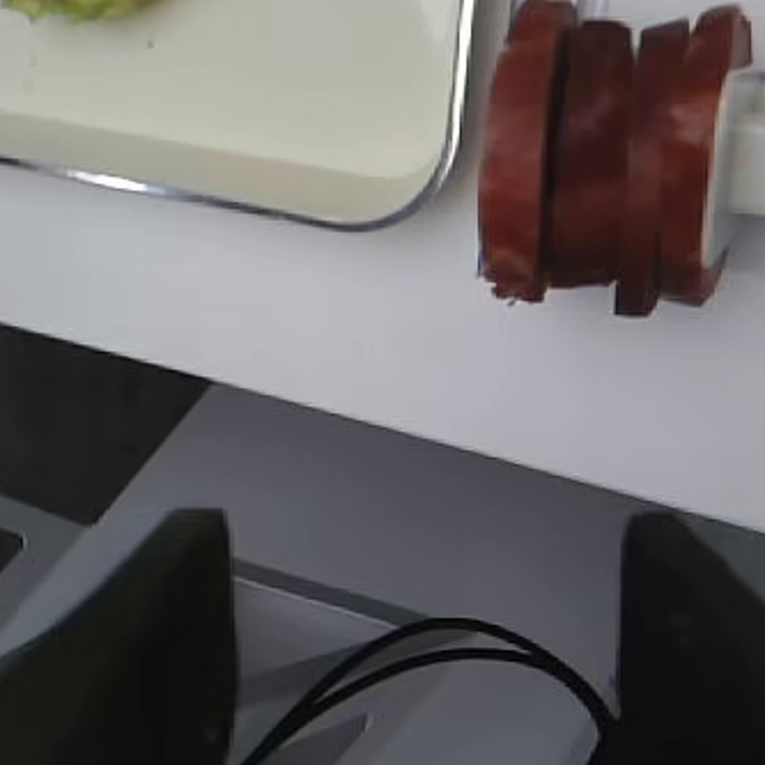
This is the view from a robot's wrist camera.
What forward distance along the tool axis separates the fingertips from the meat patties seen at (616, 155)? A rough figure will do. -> 12 centimetres.
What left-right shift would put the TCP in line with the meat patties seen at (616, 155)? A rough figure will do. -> Right 4 centimetres.
